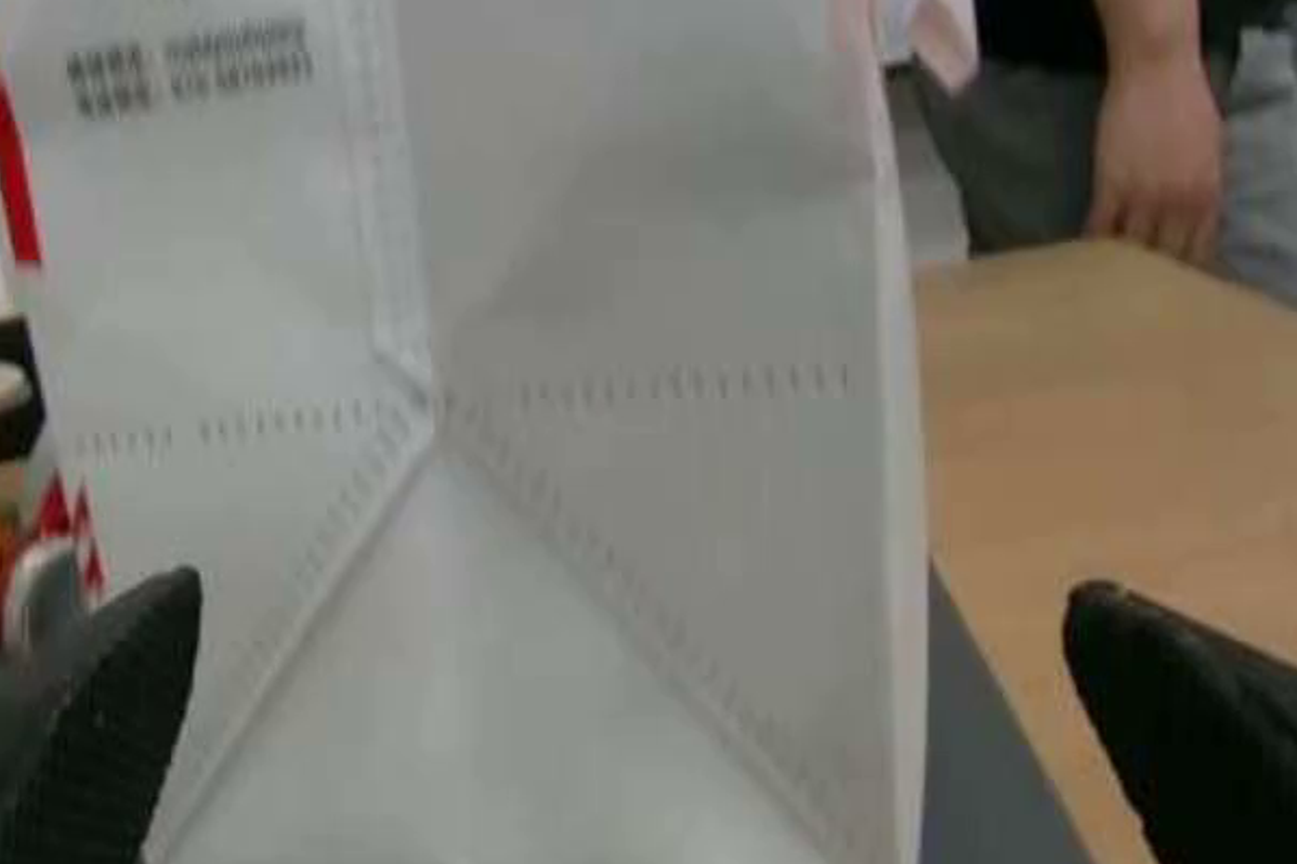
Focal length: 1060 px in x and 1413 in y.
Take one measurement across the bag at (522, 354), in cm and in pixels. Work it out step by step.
Physical size ≈ 19.6 cm
Edges: (40, 354), (914, 354)
Apparent size = 914 - 40 = 874 px
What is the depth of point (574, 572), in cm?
22.6
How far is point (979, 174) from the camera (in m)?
0.88
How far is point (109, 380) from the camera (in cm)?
24.5
